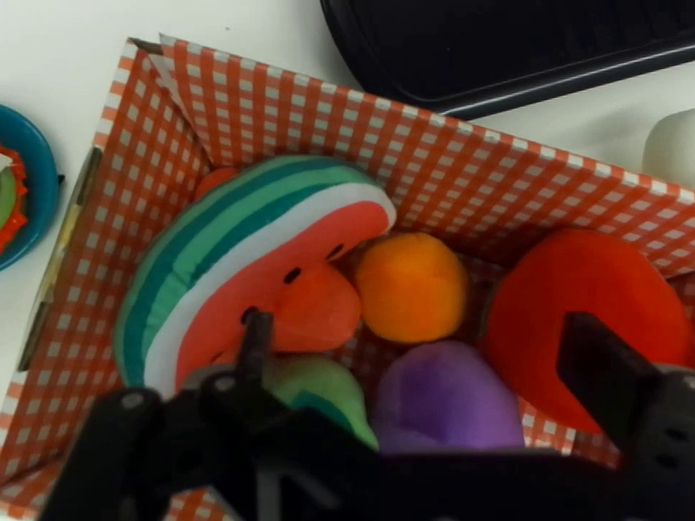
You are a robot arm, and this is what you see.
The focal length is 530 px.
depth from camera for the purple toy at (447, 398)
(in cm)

21.7 cm

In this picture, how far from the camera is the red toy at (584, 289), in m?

0.204 m

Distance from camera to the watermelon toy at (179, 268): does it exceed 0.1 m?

yes

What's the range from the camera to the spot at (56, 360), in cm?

18.6 cm

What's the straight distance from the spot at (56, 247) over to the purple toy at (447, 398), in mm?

158 mm

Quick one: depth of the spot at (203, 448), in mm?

112 mm

